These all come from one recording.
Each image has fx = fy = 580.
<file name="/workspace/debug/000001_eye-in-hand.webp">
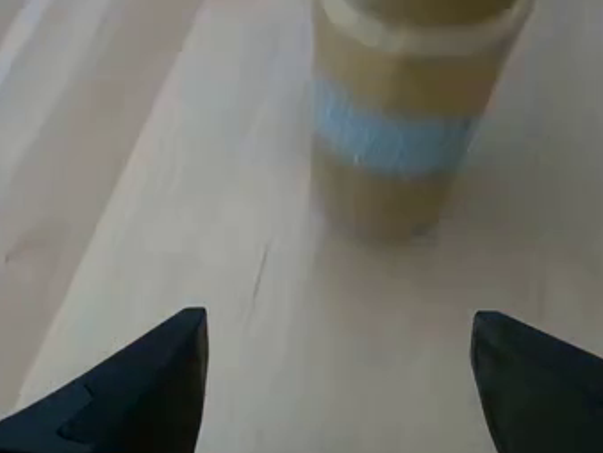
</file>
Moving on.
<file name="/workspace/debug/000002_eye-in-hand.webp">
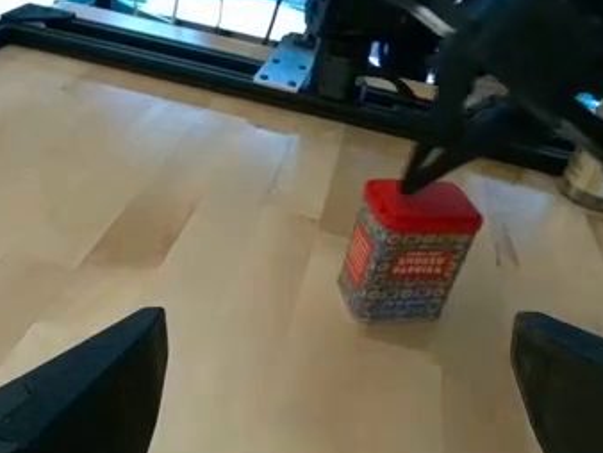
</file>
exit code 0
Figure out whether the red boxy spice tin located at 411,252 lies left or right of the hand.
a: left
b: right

b

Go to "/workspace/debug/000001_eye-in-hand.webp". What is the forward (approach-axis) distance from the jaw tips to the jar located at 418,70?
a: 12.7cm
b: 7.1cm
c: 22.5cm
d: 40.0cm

b

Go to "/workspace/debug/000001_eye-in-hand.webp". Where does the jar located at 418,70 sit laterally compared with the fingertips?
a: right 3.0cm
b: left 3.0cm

a

